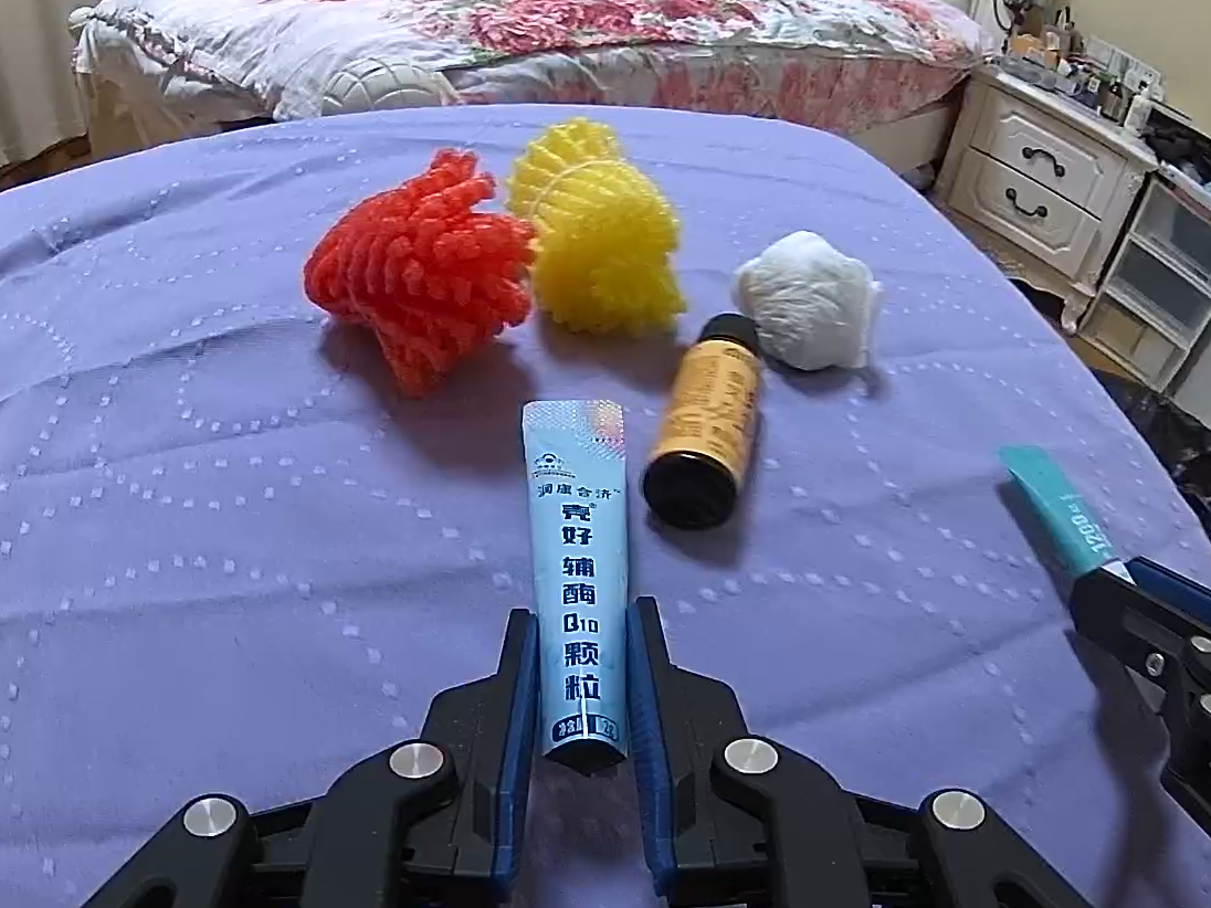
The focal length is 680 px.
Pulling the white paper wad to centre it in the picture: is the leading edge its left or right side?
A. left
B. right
A

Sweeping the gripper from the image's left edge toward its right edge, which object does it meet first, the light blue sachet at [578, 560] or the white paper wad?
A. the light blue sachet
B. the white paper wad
A

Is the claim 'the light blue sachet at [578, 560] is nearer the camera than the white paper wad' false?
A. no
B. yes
A

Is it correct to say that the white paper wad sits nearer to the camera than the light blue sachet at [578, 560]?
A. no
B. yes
A

